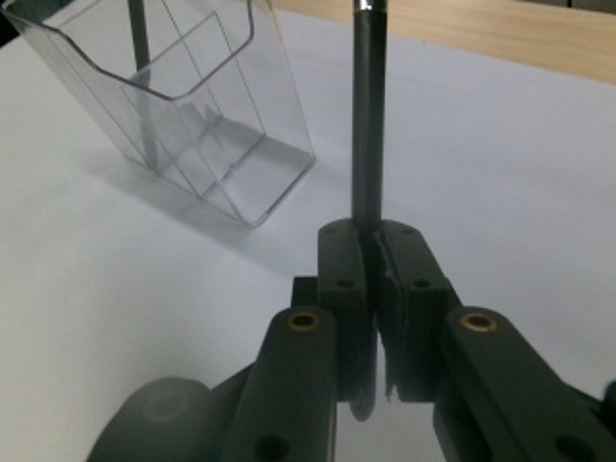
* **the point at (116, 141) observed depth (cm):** 26.1
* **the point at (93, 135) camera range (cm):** 30.3
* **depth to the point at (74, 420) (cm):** 18.5
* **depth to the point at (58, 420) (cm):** 18.7
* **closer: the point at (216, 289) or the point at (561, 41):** point at (216, 289)
